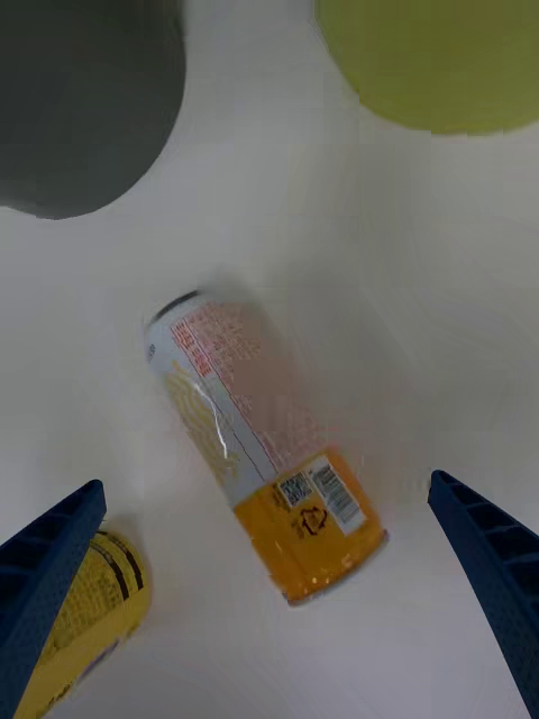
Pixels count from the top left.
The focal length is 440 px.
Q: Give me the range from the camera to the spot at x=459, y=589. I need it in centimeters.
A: Somewhere near 19.7cm.
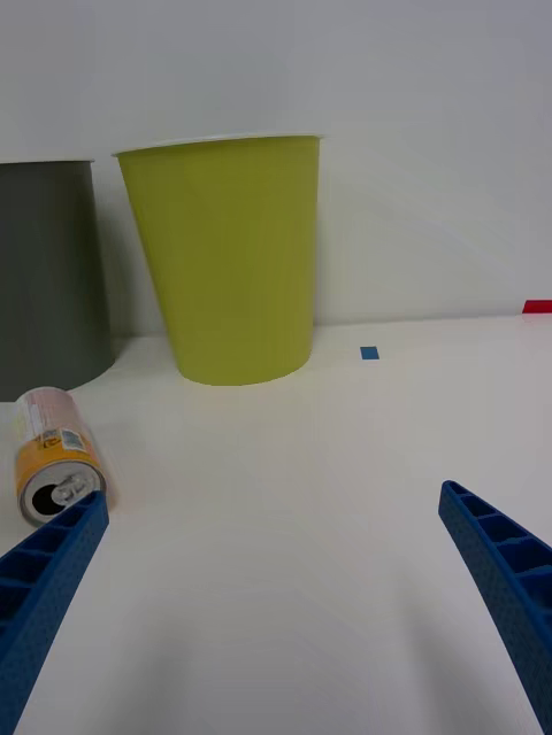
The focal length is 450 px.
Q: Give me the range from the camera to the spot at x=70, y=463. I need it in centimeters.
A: Somewhere near 27.6cm.
